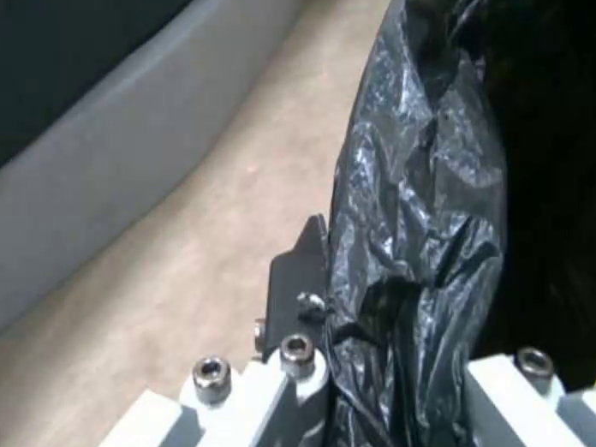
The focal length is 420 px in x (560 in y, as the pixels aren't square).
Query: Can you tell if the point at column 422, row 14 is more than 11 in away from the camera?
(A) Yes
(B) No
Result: B
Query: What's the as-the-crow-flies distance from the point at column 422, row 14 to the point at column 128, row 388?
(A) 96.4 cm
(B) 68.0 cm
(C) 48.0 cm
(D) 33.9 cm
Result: C
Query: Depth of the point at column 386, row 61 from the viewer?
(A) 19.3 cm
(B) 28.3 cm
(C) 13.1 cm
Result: C
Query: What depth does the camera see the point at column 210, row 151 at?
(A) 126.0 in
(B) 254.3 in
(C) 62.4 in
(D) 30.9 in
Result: D
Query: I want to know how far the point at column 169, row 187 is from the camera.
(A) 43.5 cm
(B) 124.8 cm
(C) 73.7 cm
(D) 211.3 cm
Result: C
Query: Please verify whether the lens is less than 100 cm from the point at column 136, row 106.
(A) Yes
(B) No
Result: A
